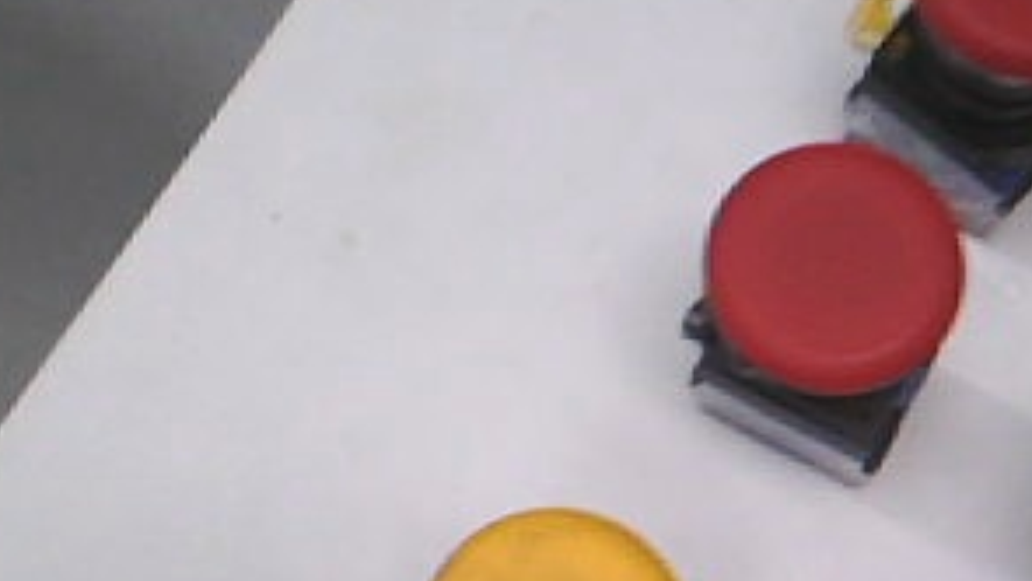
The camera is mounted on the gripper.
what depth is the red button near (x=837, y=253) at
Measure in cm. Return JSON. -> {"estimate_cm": 24.7}
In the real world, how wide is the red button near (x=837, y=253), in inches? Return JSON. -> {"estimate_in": 1.5}
